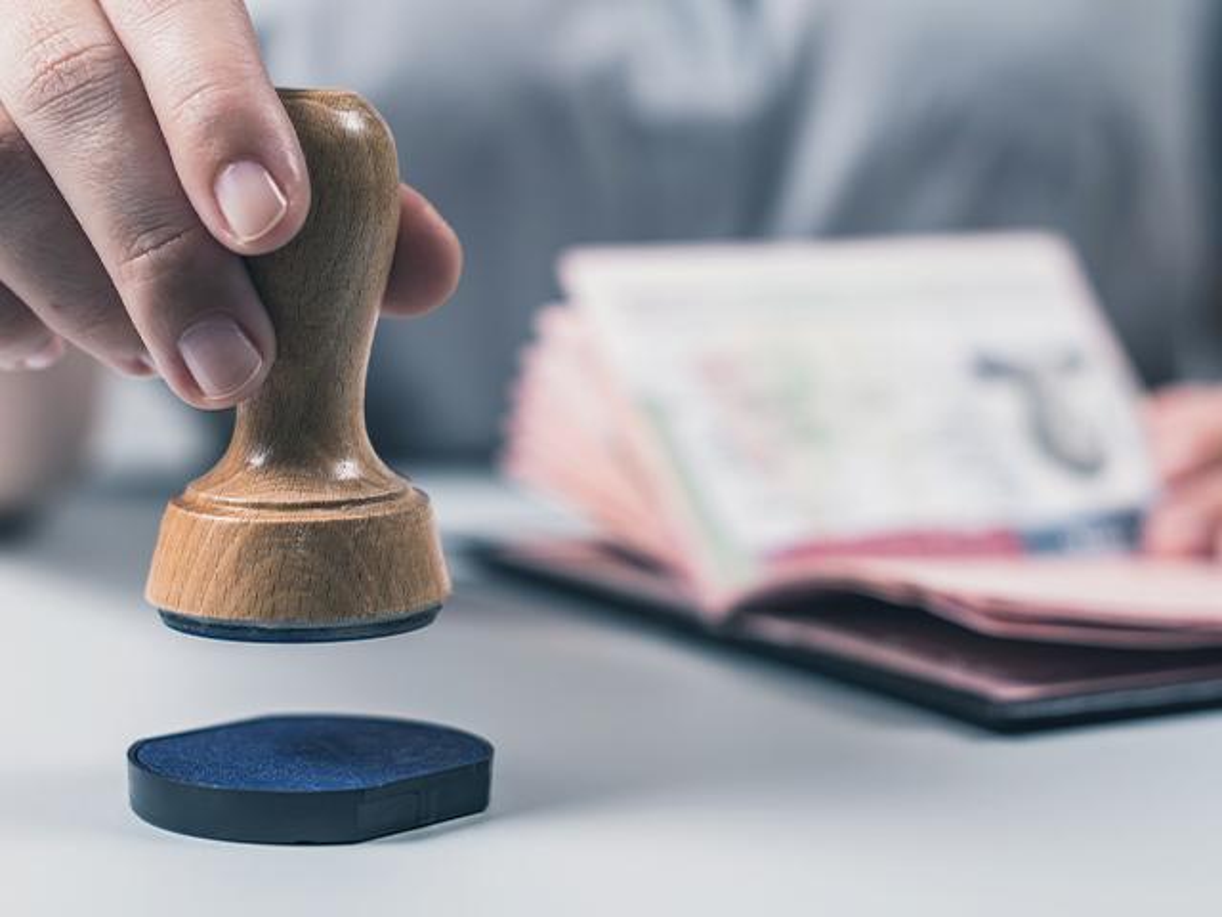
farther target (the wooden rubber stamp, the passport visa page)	the passport visa page
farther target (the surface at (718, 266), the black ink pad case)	the surface at (718, 266)
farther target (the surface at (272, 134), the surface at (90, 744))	the surface at (90, 744)
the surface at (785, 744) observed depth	49 cm
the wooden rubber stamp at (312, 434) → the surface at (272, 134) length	5 cm
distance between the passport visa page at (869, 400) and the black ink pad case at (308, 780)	25 cm
